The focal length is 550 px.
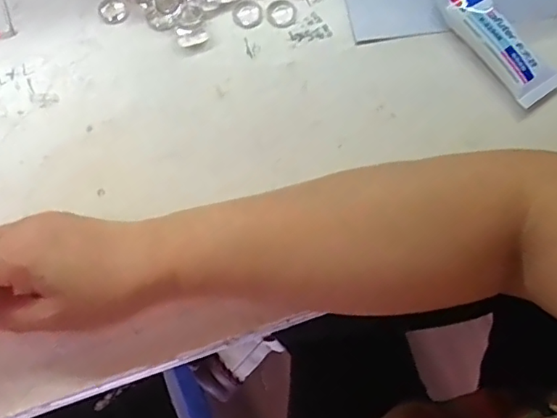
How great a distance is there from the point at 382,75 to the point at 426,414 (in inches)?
11.17

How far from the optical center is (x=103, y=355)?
1.095 ft

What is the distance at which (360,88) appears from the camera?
39.0cm

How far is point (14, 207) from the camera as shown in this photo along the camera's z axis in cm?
35.9

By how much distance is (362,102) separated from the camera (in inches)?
15.31

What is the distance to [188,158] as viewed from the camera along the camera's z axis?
0.38 metres

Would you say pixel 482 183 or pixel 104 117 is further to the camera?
pixel 104 117

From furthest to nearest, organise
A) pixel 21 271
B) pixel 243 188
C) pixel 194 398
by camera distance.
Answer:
pixel 194 398, pixel 243 188, pixel 21 271

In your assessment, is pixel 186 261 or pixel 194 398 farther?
pixel 194 398

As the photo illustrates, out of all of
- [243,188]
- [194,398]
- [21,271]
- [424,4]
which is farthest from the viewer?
[194,398]

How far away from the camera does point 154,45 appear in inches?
15.83

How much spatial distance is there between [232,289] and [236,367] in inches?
11.29

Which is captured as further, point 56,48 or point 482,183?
point 56,48

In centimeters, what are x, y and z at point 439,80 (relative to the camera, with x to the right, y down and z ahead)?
(11.5, -9.2, 39.7)

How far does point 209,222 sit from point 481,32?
24.1cm

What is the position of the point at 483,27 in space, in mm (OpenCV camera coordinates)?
(144, -127, 391)

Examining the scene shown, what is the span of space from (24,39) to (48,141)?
0.09 meters

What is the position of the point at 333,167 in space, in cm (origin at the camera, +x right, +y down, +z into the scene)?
(3.8, -2.8, 37.5)

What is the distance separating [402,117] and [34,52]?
10.63 inches

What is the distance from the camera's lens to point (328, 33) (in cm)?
40.6

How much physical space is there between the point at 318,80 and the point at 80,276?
21.0cm

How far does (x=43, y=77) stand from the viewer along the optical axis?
39.2cm

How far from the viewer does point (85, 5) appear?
1.351 feet
